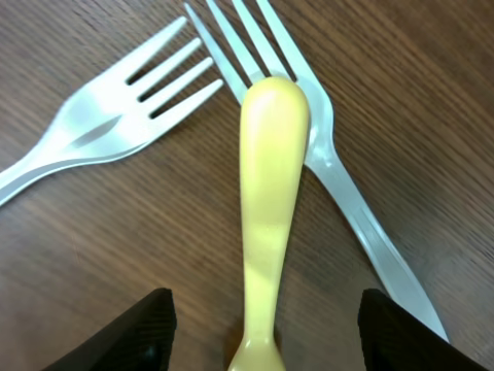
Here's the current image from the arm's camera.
If you cropped inward from the left edge of this photo, which would be cut off first, the angled fork seen at (103, 128) or the spoon seen at (275, 106)?
=> the angled fork
Trading the positions of the spoon seen at (275, 106) and the long fork seen at (403, 287), which of them, the spoon seen at (275, 106) or the long fork seen at (403, 287), moves to the left?
=> the long fork
Excluding the object nearer the right edge of the view, which one remains, the long fork seen at (403, 287) or the angled fork seen at (103, 128)?
=> the angled fork
In standard image coordinates, where y grows downward, which of the long fork seen at (403, 287) or the angled fork seen at (103, 128) has the smaller y value?
=> the angled fork
If the image is covered over from the top downward, is the long fork seen at (403, 287) hidden before the spoon seen at (275, 106)?
=> no
